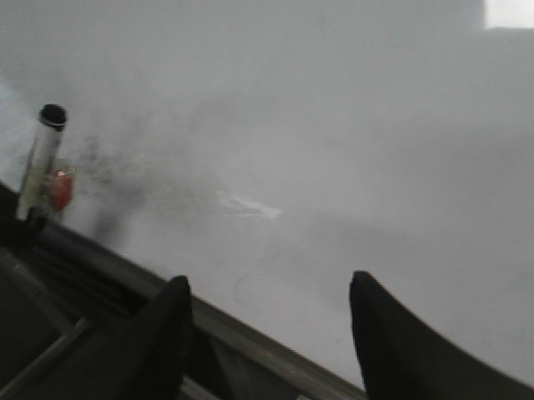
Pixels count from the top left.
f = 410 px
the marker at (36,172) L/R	Left
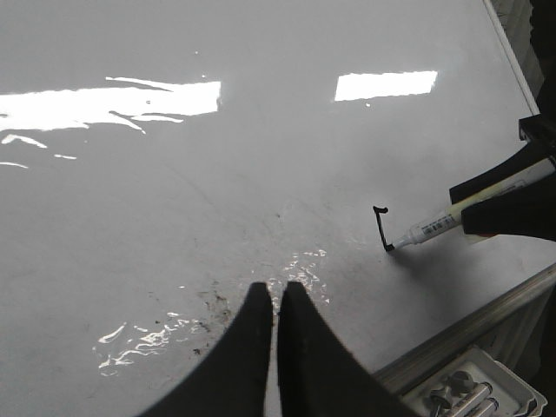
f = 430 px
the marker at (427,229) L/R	Right
